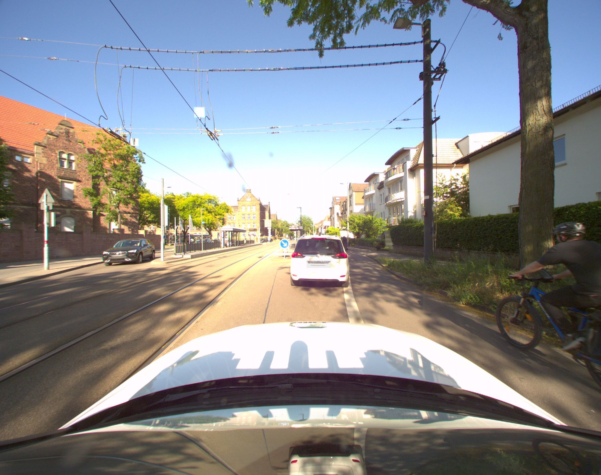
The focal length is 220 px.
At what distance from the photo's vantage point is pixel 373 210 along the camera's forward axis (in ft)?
116

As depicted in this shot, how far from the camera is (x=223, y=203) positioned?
185 ft

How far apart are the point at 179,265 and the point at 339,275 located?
11267mm

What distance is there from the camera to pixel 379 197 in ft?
112

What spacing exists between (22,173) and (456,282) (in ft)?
148

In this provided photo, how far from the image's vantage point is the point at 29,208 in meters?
28.1

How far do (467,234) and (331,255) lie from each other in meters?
8.11

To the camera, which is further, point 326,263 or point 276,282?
point 276,282

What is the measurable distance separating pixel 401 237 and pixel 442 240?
4.91 meters

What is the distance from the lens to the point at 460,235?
1107 cm

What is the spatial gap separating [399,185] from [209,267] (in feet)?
76.3

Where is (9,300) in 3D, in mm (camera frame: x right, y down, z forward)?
(-7936, 1715, 6053)

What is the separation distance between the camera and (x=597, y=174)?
9757 mm

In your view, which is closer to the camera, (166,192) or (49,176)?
(49,176)

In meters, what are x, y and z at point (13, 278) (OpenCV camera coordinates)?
(-11.65, 1.68, 8.99)

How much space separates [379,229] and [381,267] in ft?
56.4

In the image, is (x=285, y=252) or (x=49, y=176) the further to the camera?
(x=49, y=176)

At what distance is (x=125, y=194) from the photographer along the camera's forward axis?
1217 inches

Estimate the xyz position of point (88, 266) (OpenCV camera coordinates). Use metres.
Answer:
(-13.28, 1.85, 13.81)

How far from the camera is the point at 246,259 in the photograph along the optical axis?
16.3 meters

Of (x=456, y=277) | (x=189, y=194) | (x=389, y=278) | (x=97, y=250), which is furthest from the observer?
(x=189, y=194)

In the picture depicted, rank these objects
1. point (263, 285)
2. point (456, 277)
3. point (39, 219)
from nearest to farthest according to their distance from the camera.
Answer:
point (456, 277)
point (263, 285)
point (39, 219)

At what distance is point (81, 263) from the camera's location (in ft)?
47.7
